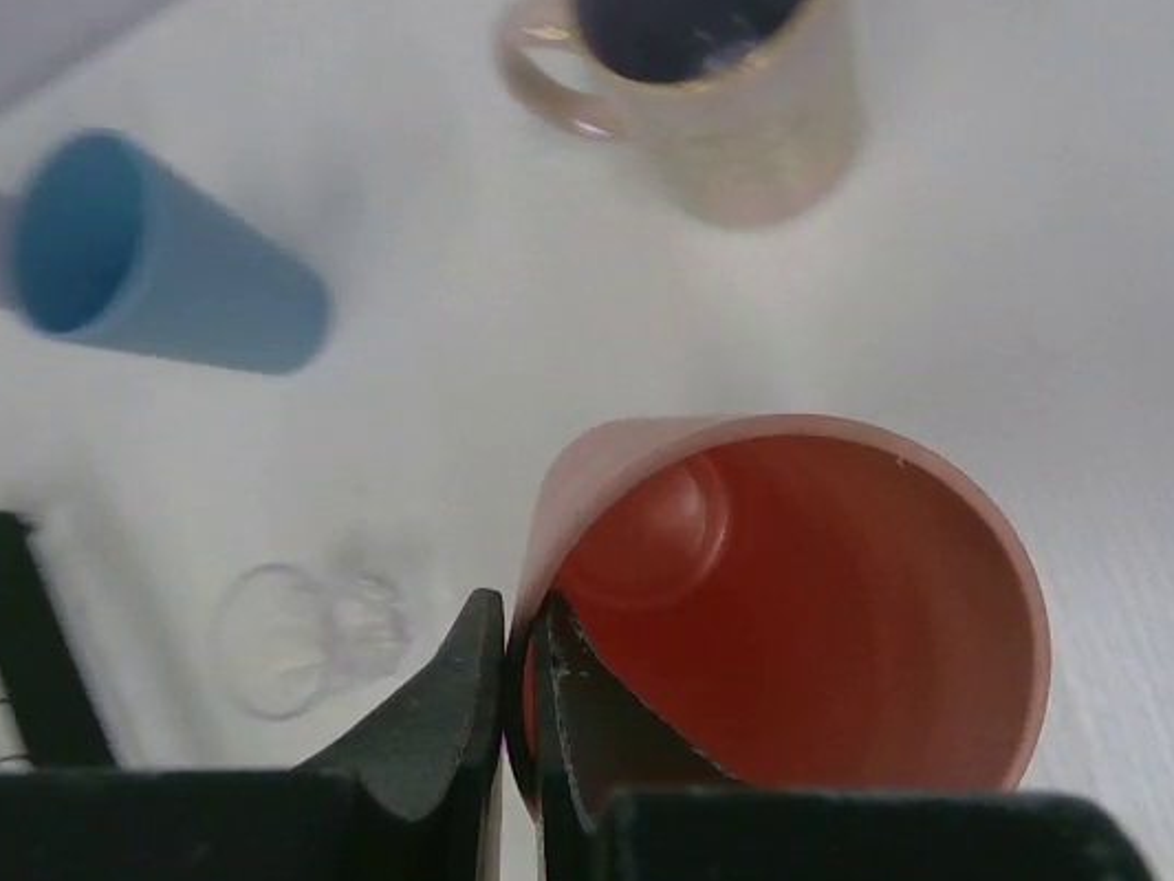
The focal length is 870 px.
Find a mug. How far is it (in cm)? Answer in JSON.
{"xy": [716, 51], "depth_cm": 29.5}
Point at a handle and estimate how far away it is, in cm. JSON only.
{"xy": [536, 23], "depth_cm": 30.3}
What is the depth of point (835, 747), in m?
0.17
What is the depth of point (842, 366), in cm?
34.6
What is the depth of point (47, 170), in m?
0.36
